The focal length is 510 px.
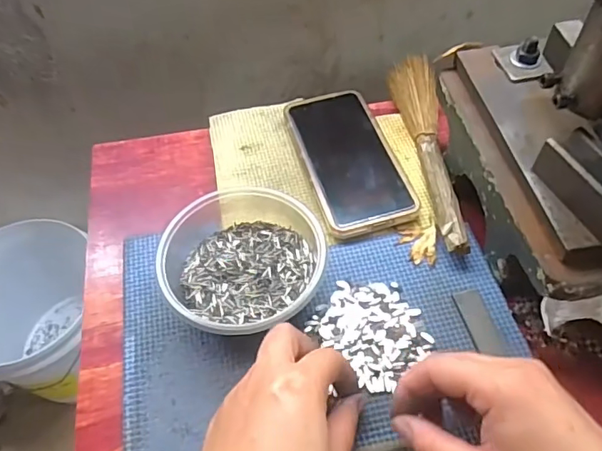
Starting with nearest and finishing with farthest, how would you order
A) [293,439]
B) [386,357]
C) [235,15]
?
1. [293,439]
2. [386,357]
3. [235,15]

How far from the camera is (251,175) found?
454mm

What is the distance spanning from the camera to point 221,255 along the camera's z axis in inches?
14.74

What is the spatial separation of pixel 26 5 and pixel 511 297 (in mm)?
590

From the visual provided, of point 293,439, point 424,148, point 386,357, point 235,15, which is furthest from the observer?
point 235,15

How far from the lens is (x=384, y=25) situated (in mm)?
614

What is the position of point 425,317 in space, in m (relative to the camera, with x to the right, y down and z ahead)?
(0.089, 0.066, 0.366)

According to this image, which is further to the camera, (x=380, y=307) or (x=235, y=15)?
(x=235, y=15)

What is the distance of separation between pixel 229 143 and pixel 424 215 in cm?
19.0

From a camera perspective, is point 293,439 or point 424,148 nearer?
point 293,439

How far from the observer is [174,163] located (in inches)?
18.79

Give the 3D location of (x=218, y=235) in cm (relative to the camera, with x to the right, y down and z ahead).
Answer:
(-6.3, 0.8, 39.2)

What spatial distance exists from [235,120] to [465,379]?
0.335 m

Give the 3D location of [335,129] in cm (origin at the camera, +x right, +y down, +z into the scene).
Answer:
(3.1, -8.6, 46.1)

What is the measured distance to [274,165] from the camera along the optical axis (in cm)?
45.8

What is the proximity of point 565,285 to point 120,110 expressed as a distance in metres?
0.614

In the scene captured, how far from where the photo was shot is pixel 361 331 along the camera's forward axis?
0.356 metres

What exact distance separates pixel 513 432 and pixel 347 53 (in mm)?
512

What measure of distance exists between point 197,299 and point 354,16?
0.408m

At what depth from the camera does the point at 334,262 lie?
15.55 inches

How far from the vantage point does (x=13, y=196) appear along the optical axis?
0.868 m

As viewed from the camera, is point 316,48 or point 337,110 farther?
point 316,48

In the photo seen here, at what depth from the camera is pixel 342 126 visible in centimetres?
46.3
